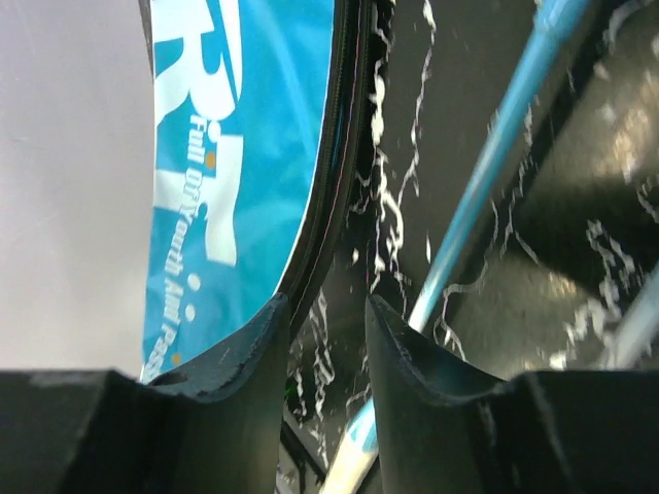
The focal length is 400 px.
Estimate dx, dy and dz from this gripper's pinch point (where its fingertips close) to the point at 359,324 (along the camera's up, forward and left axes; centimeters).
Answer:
(-2.6, 10.3, -1.8)

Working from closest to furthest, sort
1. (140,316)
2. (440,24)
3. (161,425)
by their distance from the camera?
(161,425) → (440,24) → (140,316)

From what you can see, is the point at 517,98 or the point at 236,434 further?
the point at 517,98

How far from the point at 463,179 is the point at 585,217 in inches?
1.80

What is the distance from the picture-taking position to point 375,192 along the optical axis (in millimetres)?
201

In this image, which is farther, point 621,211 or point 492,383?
point 621,211

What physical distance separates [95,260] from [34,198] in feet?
0.402

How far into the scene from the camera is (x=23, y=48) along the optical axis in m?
0.438

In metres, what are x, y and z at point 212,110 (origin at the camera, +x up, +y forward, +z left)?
(0.089, 0.254, 0.077)

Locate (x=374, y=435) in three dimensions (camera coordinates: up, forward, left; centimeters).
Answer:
(-10.7, 23.2, -2.4)

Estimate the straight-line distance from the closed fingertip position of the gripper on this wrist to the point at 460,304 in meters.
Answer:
0.062

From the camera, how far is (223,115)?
249 mm

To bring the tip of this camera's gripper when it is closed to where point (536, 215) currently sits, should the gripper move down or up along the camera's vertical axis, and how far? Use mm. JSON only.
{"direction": "up", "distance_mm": 31}

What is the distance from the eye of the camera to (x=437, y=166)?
162 mm

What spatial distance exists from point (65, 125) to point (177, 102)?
0.318 m

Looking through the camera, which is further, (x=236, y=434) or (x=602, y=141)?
(x=602, y=141)

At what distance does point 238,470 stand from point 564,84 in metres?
0.127

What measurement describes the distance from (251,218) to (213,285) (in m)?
0.059

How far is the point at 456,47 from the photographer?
0.456 feet

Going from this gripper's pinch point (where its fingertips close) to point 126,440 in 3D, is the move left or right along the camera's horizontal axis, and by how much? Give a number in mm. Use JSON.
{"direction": "left", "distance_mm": 17}

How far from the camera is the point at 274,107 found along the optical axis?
0.727ft

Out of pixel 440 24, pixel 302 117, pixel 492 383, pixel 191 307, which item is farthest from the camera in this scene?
pixel 191 307

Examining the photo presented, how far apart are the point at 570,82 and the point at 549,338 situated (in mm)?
85

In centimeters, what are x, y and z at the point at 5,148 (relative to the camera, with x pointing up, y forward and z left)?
(12.2, 47.2, 38.9)

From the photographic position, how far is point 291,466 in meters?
0.450

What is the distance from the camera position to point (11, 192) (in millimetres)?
498

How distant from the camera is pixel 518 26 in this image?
12.0cm
